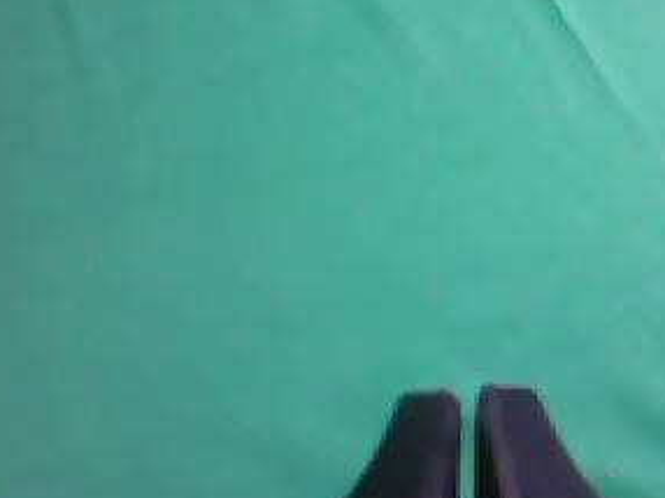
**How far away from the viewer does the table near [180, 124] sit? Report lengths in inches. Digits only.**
19.7

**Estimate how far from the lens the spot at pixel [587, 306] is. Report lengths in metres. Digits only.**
0.451

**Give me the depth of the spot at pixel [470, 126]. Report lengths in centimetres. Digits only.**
50.2

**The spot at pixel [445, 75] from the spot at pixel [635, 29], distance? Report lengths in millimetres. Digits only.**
100

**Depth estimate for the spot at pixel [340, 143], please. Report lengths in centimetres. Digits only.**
49.6

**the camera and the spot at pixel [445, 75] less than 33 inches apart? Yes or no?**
yes

